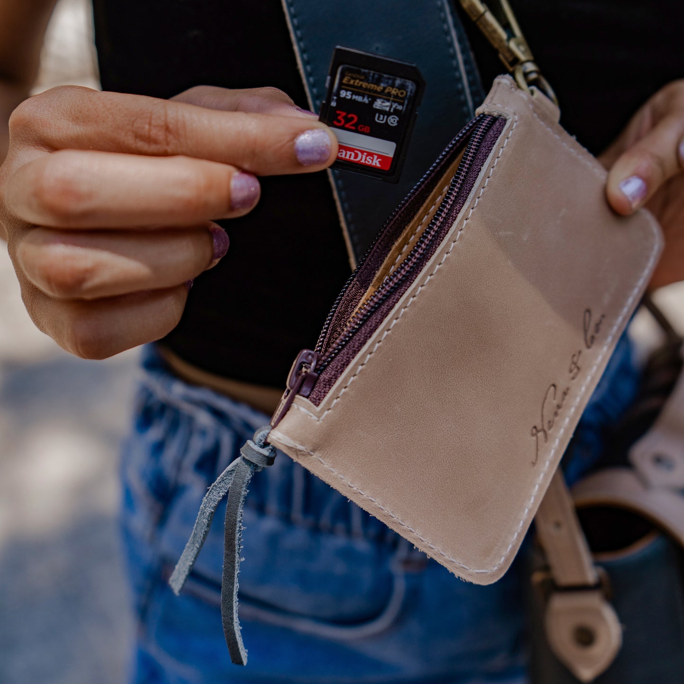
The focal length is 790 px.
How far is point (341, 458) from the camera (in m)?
0.192
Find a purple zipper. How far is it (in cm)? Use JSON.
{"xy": [394, 284], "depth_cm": 19.8}
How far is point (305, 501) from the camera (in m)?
0.279
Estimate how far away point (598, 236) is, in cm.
23.9
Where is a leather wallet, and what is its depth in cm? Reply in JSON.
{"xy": [457, 347], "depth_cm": 20.4}
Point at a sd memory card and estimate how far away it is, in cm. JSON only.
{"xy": [370, 111], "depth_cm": 20.4}
